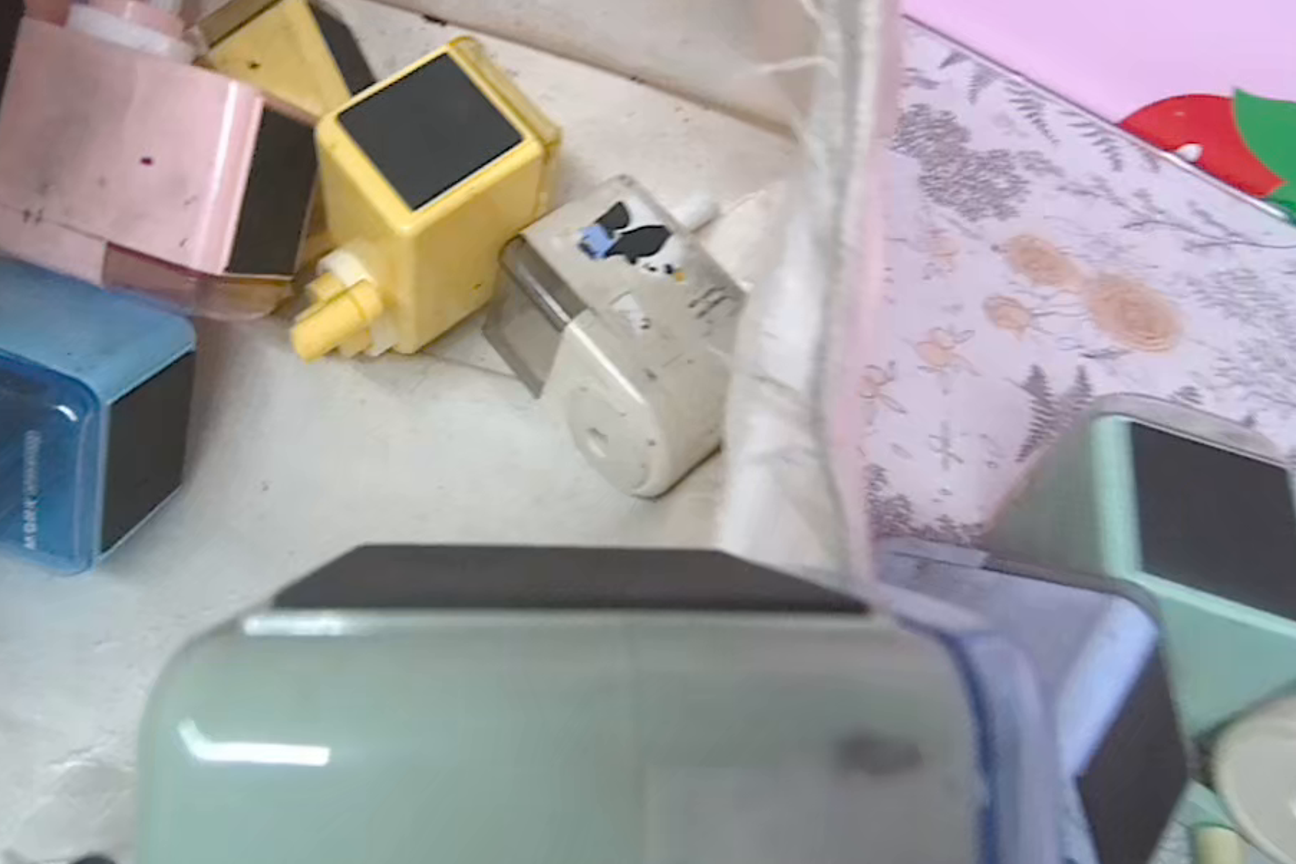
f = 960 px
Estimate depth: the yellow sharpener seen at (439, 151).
27.6 centimetres.
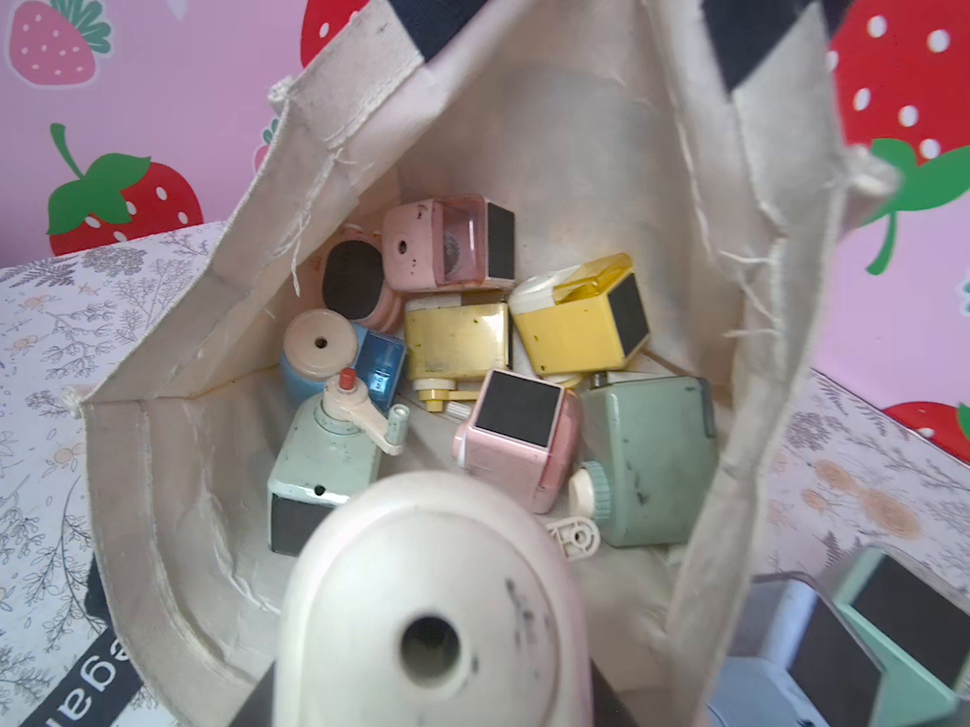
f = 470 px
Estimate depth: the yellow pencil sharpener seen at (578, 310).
29.8 centimetres.
